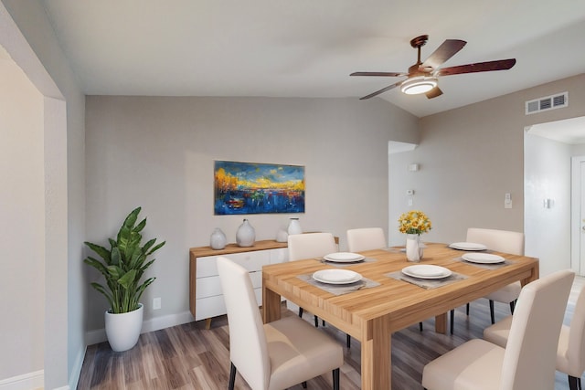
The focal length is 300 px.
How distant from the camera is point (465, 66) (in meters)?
2.08

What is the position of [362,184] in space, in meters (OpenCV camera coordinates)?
(1.02, -0.16, 4.32)

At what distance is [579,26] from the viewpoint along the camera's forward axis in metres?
2.50

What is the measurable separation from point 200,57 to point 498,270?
8.15 ft

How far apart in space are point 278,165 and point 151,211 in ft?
4.84

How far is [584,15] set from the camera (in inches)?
91.8

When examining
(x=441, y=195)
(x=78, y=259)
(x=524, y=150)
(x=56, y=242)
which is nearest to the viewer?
(x=56, y=242)

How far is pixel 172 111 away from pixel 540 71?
13.1 feet

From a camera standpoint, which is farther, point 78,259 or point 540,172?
point 540,172

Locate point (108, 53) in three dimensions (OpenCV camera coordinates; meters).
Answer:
(-1.20, -0.92, 1.94)

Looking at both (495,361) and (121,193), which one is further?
(121,193)

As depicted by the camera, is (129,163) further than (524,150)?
No

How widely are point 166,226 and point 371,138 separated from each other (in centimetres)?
306

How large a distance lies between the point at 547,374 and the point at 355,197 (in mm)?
3020

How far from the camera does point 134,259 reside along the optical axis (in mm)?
2441

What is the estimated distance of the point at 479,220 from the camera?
14.1 feet

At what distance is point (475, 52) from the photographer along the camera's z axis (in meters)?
2.86

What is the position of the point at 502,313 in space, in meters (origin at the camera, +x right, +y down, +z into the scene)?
(2.25, 1.27, 3.19)

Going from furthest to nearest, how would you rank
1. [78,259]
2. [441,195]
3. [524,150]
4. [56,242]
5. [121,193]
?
1. [441,195]
2. [524,150]
3. [121,193]
4. [78,259]
5. [56,242]

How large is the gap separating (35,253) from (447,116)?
522 cm

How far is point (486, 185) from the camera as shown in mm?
4203

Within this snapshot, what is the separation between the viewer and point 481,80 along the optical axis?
361cm

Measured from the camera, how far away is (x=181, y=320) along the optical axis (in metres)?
3.00
